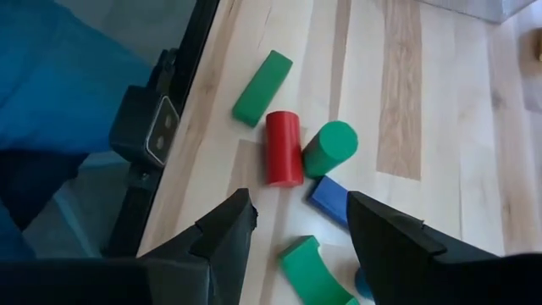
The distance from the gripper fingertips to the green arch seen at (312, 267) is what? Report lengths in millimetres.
125 millimetres.
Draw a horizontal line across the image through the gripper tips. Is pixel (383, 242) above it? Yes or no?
No.
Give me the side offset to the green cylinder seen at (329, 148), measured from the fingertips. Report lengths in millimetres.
Right: 27 millimetres.
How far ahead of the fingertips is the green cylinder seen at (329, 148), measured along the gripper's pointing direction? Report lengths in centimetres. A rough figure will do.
9 centimetres.
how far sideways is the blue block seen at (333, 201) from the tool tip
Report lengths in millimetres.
Right: 36 millimetres.
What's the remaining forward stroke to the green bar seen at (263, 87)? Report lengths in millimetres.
158 millimetres.
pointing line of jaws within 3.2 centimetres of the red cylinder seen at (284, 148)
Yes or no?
Yes.
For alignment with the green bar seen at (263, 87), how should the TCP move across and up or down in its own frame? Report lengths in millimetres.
Left: 22 millimetres, then up: 24 millimetres.
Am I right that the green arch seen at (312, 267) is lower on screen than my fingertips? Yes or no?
Yes.
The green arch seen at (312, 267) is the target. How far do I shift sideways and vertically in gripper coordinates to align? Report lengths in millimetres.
Right: 18 millimetres, then down: 101 millimetres.
